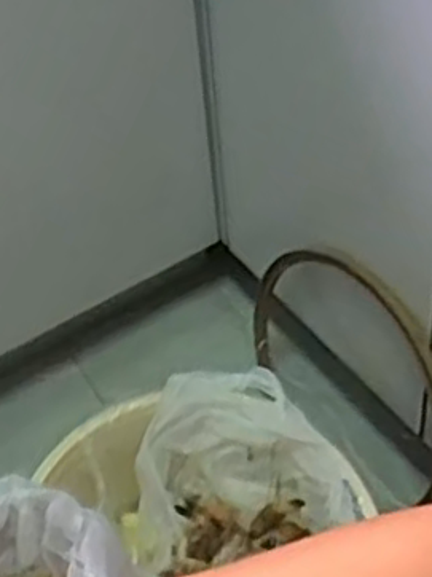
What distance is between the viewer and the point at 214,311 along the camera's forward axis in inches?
51.80

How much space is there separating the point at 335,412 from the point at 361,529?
79.5 cm

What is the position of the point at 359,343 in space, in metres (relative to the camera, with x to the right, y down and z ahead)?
(0.164, 0.060, 1.106)

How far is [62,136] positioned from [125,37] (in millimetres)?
161

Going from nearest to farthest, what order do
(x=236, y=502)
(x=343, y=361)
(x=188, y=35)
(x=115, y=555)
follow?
(x=115, y=555), (x=236, y=502), (x=188, y=35), (x=343, y=361)

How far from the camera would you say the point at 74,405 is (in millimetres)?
1227

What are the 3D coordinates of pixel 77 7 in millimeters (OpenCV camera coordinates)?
(-152, -310, 962)

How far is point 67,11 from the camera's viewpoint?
966 millimetres

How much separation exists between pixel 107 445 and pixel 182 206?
0.449 m

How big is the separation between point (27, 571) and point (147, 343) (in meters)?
0.620

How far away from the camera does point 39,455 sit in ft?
4.028

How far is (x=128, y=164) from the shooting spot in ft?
3.753

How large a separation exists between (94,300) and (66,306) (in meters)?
0.040

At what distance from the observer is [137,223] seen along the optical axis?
1.204m

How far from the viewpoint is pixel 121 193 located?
117.2 centimetres

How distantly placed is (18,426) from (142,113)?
1.475 feet

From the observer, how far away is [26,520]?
27.41 inches

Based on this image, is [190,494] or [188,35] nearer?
[190,494]

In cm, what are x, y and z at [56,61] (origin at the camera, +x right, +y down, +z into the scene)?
(-18.4, -26.2, 101.5)

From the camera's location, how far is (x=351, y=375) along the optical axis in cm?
114.8

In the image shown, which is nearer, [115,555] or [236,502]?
[115,555]

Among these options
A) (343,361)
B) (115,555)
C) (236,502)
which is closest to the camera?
(115,555)
